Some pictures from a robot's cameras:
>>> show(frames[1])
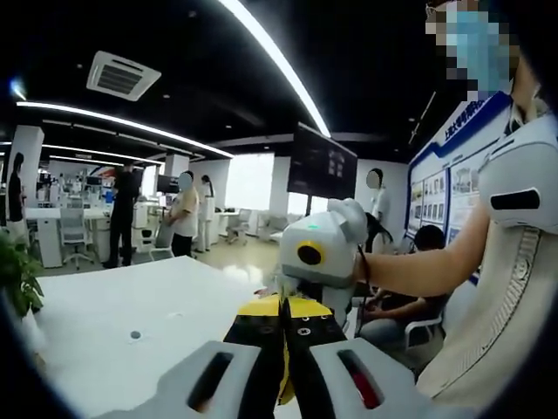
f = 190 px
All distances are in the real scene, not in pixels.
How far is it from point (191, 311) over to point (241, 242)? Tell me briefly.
Approximately 4.37 metres.

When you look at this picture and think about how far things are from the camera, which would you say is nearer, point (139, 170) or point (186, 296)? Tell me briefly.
point (186, 296)

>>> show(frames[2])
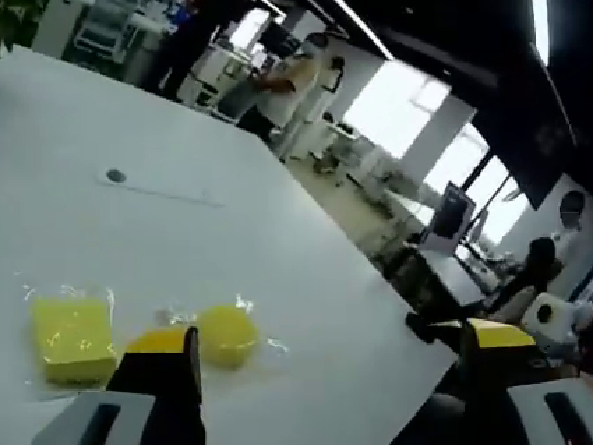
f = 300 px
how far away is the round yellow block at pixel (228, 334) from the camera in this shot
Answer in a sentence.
The round yellow block at pixel (228, 334) sits about 0.35 metres away.

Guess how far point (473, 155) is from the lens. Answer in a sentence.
That's 4.20 metres.

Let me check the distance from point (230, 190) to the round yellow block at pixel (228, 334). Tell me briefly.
0.47 metres

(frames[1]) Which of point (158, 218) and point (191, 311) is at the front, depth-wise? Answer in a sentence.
Point (191, 311) is nearer.

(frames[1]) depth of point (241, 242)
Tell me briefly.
4.88 metres from the camera.

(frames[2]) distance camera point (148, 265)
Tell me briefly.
Somewhere near 0.40 metres.

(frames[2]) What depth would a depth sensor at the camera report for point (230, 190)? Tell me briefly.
Close to 0.75 metres.

